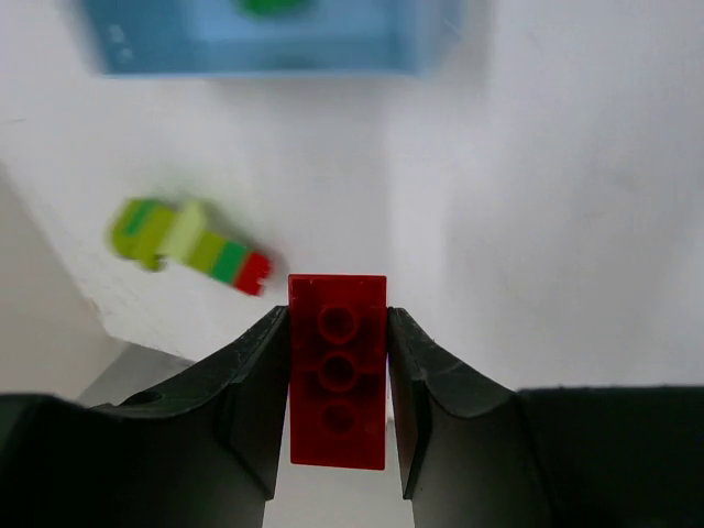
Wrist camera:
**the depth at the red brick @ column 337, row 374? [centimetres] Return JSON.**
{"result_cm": 13.3}

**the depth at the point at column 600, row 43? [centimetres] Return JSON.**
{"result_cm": 19.8}

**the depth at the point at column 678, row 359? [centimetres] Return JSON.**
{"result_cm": 27.6}

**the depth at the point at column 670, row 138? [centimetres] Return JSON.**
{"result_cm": 20.9}

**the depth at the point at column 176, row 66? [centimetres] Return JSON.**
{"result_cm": 24.1}

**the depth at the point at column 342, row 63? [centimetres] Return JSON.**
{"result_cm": 24.3}

